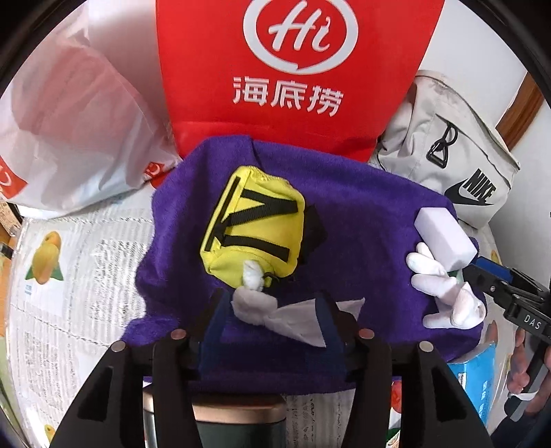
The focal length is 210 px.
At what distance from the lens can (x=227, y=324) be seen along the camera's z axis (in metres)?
0.15

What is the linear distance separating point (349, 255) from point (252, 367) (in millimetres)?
130

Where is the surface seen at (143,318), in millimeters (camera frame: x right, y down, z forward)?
(-76, 47, 103)

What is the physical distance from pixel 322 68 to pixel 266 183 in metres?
0.11

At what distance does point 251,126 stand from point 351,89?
10.0 centimetres

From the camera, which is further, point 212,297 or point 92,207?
point 92,207

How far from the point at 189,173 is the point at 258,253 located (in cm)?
9.3

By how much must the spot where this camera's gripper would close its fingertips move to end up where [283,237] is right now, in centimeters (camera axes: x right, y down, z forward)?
(0.9, -3.6, 3.0)

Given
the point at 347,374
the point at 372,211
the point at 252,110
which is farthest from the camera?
the point at 372,211

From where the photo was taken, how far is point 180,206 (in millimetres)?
150

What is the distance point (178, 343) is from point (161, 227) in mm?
100

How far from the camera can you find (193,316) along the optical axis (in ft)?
0.44

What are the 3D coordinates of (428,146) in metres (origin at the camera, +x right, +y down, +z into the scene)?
(0.199, -0.119, 0.196)

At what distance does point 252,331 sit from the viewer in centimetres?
14.7

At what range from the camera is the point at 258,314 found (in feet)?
0.45

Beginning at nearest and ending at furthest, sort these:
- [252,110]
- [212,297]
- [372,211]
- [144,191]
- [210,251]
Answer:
[212,297] → [210,251] → [252,110] → [144,191] → [372,211]

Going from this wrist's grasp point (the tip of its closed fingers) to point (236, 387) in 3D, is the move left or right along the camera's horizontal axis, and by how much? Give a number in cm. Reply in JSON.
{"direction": "left", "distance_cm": 1.9}

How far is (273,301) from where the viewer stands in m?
0.14

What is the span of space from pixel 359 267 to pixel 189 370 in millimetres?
170

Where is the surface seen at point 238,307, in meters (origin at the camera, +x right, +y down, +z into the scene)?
(-0.022, 0.046, 0.137)

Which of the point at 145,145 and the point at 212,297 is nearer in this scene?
the point at 212,297

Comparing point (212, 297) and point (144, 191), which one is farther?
point (144, 191)

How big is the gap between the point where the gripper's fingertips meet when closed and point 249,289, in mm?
16

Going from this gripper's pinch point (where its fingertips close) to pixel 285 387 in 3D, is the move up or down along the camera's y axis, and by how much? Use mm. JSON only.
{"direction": "down", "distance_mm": 53}

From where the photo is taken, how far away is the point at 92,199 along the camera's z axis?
0.15m

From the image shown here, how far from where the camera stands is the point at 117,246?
16.1 centimetres

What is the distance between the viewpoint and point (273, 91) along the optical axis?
0.15 m
